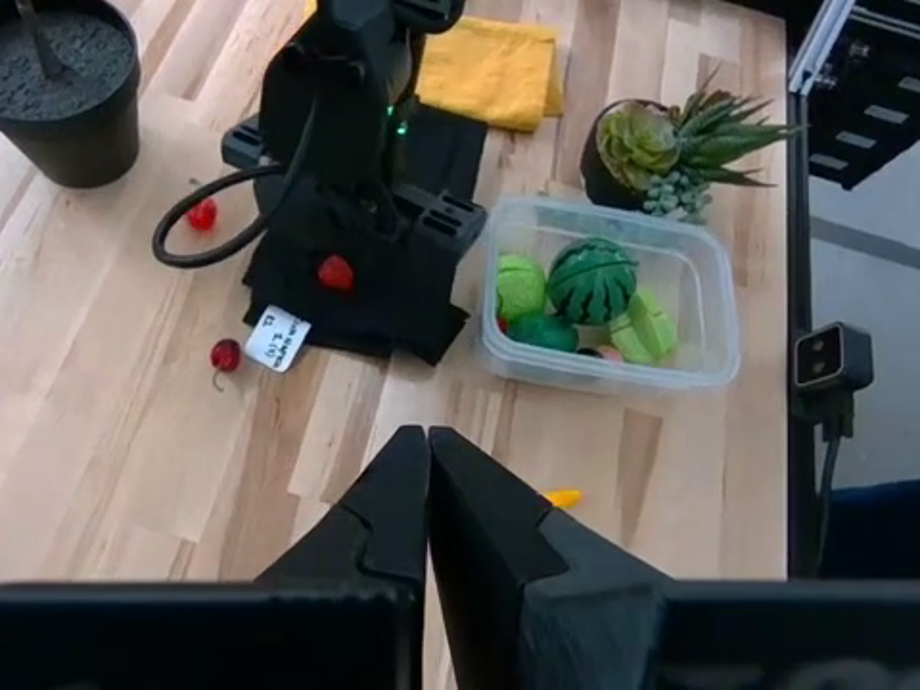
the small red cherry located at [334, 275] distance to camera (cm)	47.0
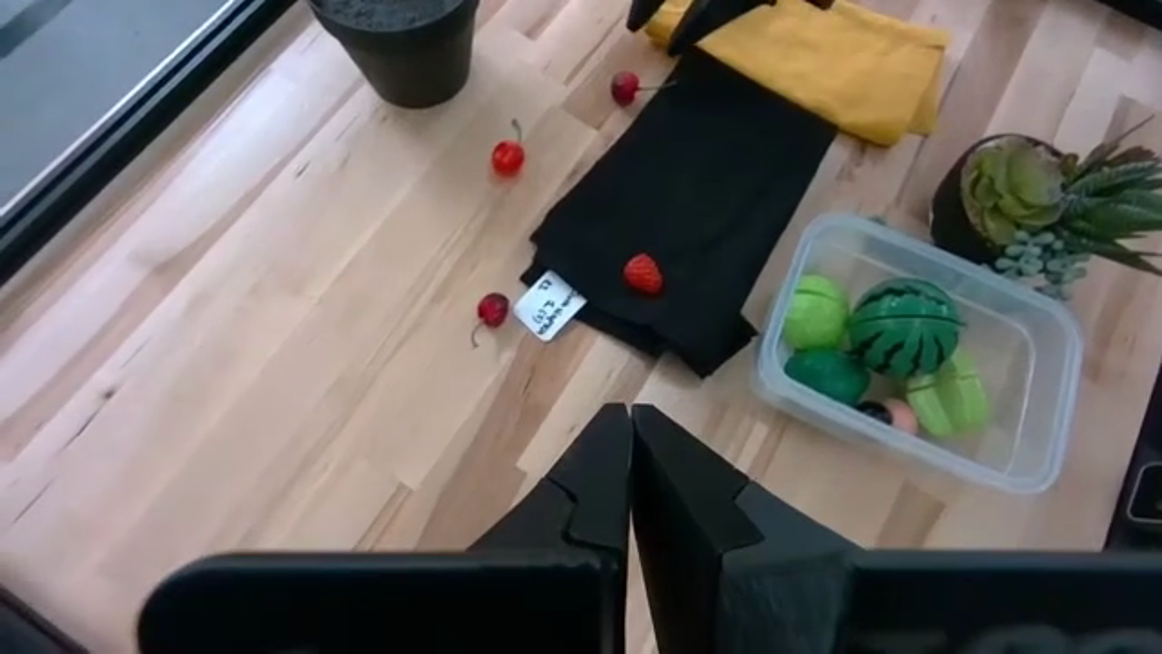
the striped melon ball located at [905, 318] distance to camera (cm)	34.2
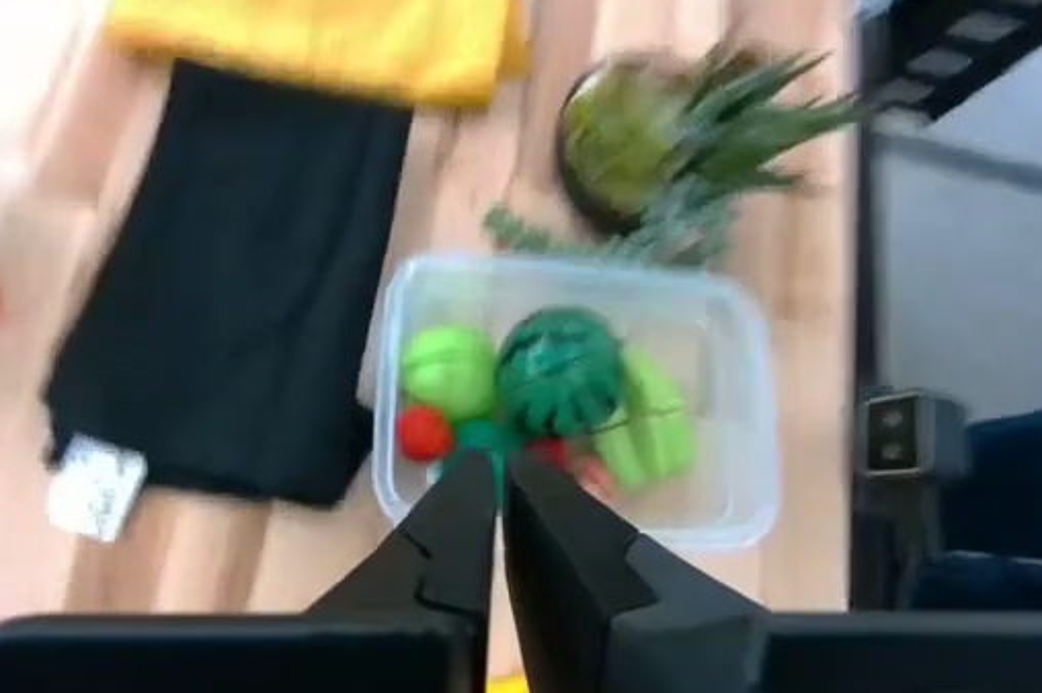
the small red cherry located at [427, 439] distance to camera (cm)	31.3
